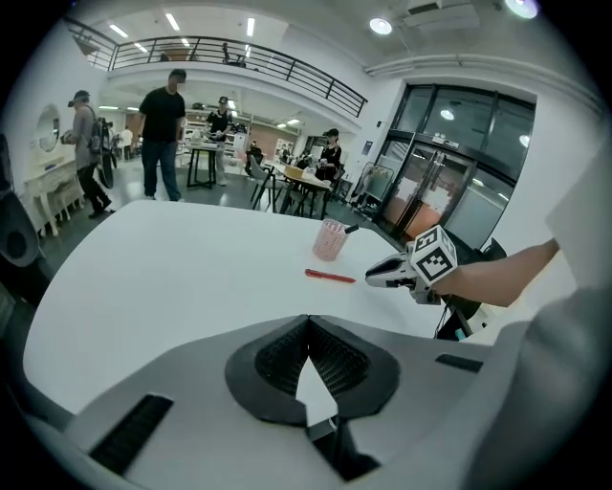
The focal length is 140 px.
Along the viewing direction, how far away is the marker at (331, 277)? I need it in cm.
37.4 cm.
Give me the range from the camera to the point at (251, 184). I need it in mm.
3347 mm.
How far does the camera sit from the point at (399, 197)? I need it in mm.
3271 mm.
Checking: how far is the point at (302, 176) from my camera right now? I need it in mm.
1650 mm.
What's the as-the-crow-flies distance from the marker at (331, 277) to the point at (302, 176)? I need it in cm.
156.7 cm.
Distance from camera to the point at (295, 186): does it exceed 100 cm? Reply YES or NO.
YES.
